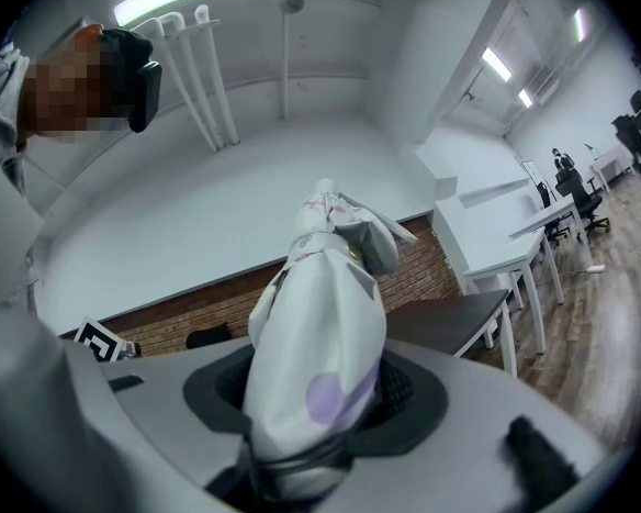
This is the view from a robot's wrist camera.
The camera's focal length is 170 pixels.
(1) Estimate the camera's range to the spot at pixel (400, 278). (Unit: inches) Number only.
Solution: 52
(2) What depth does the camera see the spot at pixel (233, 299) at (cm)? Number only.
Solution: 113
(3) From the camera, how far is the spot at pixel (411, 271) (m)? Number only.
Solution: 1.36
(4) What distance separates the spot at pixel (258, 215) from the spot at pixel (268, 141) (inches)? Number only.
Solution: 37
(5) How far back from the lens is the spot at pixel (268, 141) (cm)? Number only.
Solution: 147
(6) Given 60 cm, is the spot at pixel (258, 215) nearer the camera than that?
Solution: no
